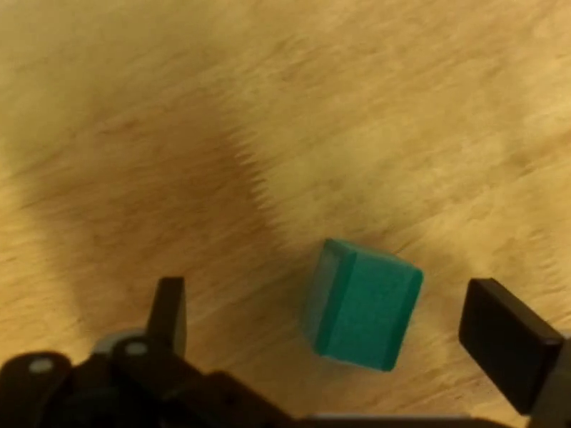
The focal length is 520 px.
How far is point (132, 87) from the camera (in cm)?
17.7
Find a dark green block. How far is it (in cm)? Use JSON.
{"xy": [365, 287], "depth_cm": 15.6}
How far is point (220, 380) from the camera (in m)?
0.096
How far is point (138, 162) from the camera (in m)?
0.180
